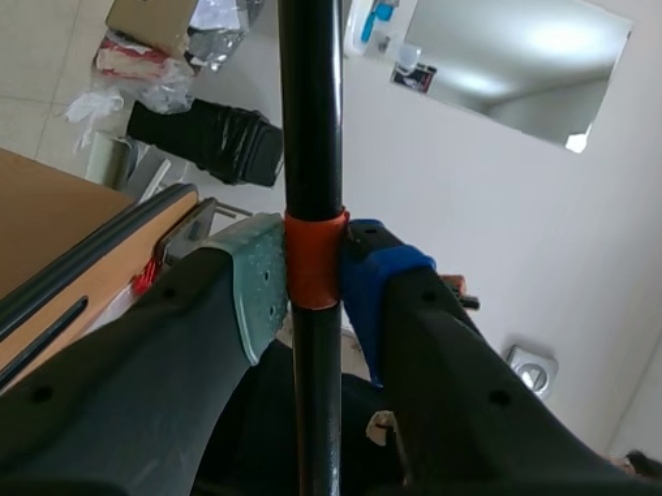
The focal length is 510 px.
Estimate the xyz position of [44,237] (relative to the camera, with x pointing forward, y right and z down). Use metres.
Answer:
(0.579, -0.315, -0.012)

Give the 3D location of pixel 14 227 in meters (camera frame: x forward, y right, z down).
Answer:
(0.579, -0.348, -0.024)

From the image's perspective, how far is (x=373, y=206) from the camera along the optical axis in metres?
2.295

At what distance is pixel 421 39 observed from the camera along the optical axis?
83.40 inches

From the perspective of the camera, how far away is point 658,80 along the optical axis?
2.062 m

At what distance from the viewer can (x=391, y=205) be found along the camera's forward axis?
2286mm

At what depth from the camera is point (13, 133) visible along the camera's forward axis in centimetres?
140.0

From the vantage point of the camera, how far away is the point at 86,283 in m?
0.453

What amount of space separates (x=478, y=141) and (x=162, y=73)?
131.2 centimetres

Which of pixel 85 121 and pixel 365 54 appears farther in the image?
pixel 365 54

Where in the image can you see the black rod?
(312, 107)

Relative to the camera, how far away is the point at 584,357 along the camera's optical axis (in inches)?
92.71

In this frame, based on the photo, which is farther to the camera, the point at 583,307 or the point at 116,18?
the point at 583,307

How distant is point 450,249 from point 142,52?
1.473 metres

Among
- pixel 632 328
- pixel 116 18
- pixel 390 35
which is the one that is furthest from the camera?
pixel 632 328

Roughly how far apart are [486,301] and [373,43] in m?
1.266

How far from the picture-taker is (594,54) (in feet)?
6.766

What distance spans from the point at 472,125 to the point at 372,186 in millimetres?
516
